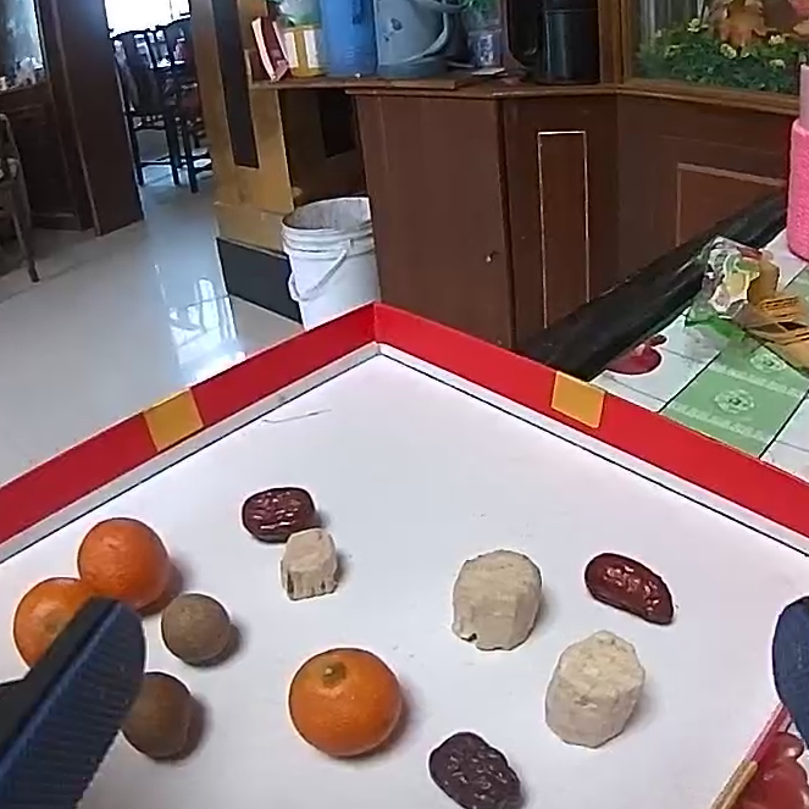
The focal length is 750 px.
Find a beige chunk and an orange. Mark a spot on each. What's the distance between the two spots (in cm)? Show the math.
Beige chunk: at (494, 602), depth ≈ 21.9 cm
Orange: at (344, 702), depth ≈ 18.5 cm
Offset across the image ≈ 4.5 cm
Depth offset = 21.9 − 18.5 = 3.4 cm
Total distance = √(offset across the image² + depth offset²) = √(4.5² + 3.4²) = 5.6 cm
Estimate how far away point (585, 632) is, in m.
0.232
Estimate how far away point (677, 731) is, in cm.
19.7
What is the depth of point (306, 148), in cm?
205.8
